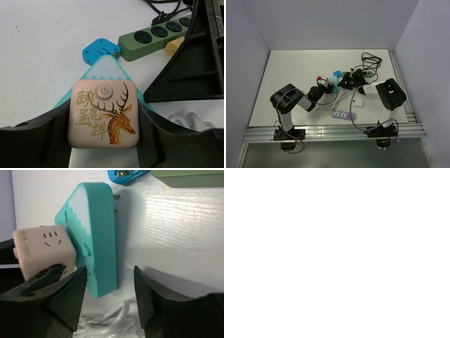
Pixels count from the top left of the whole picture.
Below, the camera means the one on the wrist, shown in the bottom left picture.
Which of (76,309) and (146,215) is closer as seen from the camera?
(76,309)

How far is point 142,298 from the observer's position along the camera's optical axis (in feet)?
0.34

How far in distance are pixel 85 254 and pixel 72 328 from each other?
7.2cm

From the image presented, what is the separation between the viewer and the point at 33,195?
15.37 inches

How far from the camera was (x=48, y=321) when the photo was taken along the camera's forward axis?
6.7cm

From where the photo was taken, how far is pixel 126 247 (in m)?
0.17

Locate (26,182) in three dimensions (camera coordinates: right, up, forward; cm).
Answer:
(-26.9, 21.7, 41.5)

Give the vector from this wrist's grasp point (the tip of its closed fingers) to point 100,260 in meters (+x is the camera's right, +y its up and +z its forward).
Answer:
(-0.010, 0.010, 0.000)

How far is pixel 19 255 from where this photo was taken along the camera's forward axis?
137 millimetres

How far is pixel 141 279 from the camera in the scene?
4.23 inches

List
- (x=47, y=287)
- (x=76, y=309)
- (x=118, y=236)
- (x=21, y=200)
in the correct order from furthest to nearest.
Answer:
(x=21, y=200) → (x=118, y=236) → (x=76, y=309) → (x=47, y=287)

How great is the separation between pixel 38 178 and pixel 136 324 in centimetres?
39.2

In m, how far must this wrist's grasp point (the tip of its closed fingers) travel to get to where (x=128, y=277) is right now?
0.03

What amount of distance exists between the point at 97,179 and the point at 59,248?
11.0 cm

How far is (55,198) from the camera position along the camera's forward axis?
0.29m

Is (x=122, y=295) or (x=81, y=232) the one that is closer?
(x=81, y=232)

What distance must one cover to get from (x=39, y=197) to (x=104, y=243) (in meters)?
0.31

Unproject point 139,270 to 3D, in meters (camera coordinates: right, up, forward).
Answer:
(0.023, -0.016, 0.130)

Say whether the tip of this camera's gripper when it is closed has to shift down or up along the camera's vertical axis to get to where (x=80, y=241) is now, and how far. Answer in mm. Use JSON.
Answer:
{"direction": "up", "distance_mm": 32}

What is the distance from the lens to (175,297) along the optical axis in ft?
0.23

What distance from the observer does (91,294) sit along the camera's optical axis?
0.571 feet

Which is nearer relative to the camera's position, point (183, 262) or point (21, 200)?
point (183, 262)

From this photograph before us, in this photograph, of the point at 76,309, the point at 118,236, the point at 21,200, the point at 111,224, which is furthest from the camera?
the point at 21,200

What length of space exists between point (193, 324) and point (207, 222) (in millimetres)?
91

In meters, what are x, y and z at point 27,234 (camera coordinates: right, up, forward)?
(-0.098, 0.021, 0.153)

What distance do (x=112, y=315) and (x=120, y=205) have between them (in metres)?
0.15

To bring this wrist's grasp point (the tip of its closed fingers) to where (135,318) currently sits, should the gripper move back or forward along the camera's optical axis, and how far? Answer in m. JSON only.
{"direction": "forward", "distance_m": 0.020}
